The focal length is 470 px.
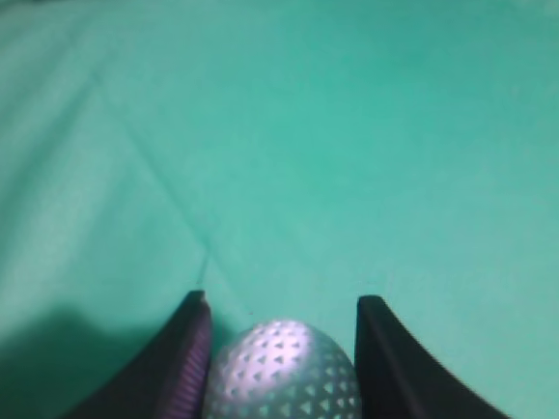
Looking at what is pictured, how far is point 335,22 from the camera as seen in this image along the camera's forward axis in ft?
1.28

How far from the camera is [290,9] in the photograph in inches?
16.33

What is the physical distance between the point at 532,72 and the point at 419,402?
12.49 inches

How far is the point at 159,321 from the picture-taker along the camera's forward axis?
0.682ft

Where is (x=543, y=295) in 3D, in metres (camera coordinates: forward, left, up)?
(0.204, -0.112, -0.037)

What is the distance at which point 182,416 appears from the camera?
8.7 centimetres

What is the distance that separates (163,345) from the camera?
9.1 cm

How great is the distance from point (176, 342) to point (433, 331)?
5.21 inches

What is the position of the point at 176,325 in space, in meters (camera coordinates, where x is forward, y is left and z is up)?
(0.099, 0.021, -0.024)

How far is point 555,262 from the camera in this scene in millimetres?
216

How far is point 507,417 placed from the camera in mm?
71

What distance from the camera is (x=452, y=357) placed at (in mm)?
184

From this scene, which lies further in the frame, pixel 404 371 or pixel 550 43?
pixel 550 43

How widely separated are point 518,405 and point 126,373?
14.7 cm

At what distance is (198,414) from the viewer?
0.10 metres

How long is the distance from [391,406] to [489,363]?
11.6cm

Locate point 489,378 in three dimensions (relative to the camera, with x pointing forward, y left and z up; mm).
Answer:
(177, -77, -62)

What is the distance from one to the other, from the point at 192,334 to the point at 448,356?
125mm
